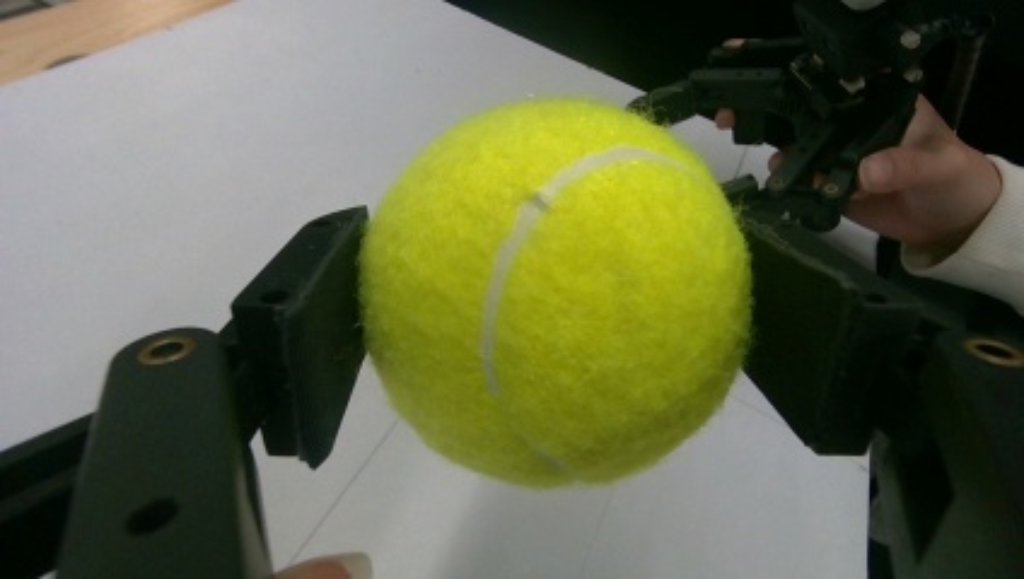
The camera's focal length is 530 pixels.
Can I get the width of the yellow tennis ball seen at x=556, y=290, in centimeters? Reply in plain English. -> In reality, the yellow tennis ball seen at x=556, y=290 is 6.8 cm wide.
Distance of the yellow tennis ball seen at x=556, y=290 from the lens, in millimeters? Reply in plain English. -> The estimated depth of the yellow tennis ball seen at x=556, y=290 from the camera is 77 mm.
